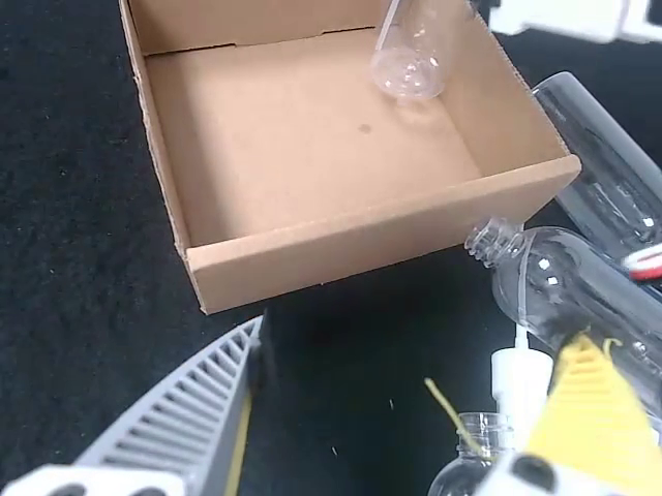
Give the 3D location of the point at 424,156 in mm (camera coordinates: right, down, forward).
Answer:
(56, -45, 249)

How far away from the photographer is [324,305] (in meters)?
0.21

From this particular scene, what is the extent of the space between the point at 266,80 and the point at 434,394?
0.18 meters

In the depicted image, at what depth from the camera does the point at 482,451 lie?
169 mm

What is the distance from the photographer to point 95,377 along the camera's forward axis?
0.18 meters

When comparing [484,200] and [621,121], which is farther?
[621,121]

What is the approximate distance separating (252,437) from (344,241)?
83 millimetres

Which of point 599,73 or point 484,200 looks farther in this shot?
point 599,73

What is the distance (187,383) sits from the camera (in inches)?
3.92

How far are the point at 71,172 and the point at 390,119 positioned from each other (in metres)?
0.16

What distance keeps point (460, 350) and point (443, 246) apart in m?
0.05

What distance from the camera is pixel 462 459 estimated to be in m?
0.17

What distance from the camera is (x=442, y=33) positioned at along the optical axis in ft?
0.83

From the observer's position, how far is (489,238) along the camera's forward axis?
7.73 inches

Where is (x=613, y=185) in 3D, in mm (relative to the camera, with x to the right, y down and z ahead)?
(143, -27, 229)

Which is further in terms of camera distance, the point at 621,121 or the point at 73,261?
the point at 621,121

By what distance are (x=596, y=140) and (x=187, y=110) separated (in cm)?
20.6

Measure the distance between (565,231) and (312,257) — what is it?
10.8 centimetres

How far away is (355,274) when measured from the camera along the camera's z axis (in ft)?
0.70

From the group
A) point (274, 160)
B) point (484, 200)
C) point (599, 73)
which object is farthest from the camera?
point (599, 73)

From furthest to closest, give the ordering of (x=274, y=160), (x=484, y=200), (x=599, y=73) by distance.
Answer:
(x=599, y=73), (x=274, y=160), (x=484, y=200)

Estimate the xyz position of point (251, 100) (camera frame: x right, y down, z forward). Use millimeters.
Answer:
(-36, -75, 252)

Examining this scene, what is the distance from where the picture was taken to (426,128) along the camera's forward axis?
0.848 feet
